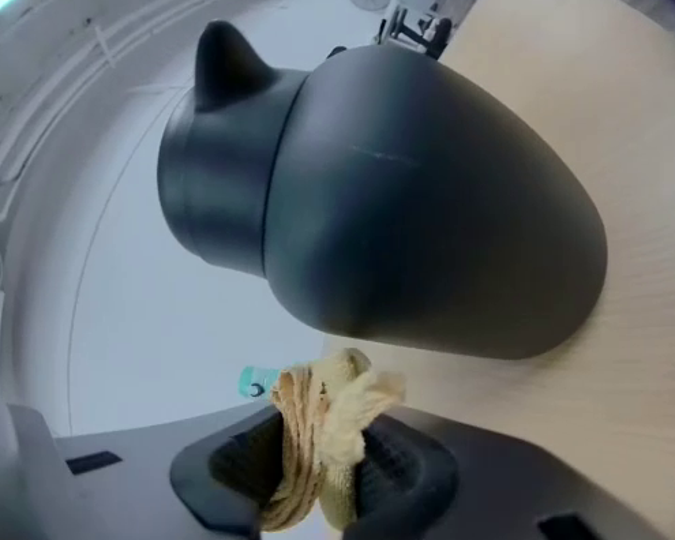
- the spot at 137,390 behind the spot at 306,479 (depth): 23 inches
- 3D dist the spot at 149,258 to the spot at 154,207: 12 inches
- estimated depth of the spot at 167,263: 33 inches
- dist the spot at 137,390 to the spot at 167,263: 27 inches
- the spot at 149,258 range from camera: 32 inches
- viewer distance to the spot at 237,364: 32 inches
